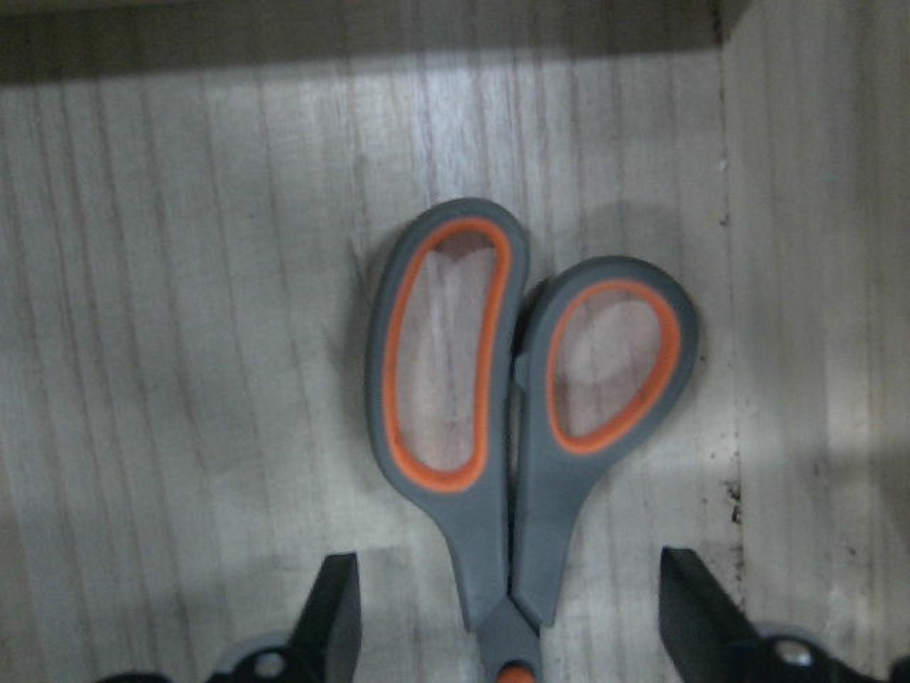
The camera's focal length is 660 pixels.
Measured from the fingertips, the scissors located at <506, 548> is 0.7 centimetres away.
